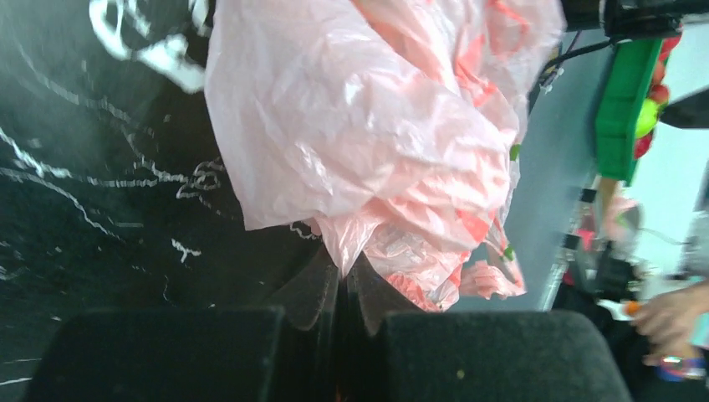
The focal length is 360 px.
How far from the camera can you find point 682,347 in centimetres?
79.1

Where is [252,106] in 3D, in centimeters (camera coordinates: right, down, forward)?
(-3.0, -3.1, 11.4)

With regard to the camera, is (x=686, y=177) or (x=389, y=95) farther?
(x=686, y=177)

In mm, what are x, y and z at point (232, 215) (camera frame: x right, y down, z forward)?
(-60, 6, 188)

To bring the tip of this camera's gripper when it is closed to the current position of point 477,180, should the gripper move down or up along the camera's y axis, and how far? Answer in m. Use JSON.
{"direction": "up", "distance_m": 0.026}

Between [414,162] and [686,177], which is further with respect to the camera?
[686,177]

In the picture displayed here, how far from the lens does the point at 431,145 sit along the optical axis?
11.0 cm

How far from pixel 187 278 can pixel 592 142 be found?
0.780m

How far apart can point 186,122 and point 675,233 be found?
2.187 m

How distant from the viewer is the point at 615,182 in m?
1.110

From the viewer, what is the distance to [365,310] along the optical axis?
0.077 meters

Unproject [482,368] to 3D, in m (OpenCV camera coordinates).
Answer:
(0.011, 0.014, 0.030)

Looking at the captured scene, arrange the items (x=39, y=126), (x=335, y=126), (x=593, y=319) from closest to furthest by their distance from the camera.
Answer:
1. (x=335, y=126)
2. (x=39, y=126)
3. (x=593, y=319)

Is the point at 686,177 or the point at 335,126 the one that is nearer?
the point at 335,126

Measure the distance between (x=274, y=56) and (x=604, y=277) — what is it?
103.3 centimetres

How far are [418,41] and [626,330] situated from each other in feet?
3.454

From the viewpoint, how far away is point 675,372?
78.0 centimetres

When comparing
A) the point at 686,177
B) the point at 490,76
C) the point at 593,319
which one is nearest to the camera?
the point at 490,76

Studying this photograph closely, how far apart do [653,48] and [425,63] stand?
2.476ft

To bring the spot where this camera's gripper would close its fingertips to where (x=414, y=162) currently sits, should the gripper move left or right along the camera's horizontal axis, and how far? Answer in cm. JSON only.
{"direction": "right", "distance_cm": 2.2}

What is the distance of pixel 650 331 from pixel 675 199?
4.193ft

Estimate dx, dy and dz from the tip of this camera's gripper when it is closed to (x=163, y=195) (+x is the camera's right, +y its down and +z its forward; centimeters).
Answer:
(-8.0, -2.2, 1.2)

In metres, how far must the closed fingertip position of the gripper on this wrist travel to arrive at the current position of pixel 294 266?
0.085

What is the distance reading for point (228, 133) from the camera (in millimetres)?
117

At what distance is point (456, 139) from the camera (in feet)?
0.376

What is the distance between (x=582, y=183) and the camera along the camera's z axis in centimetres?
71.3

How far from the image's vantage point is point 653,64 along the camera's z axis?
621mm
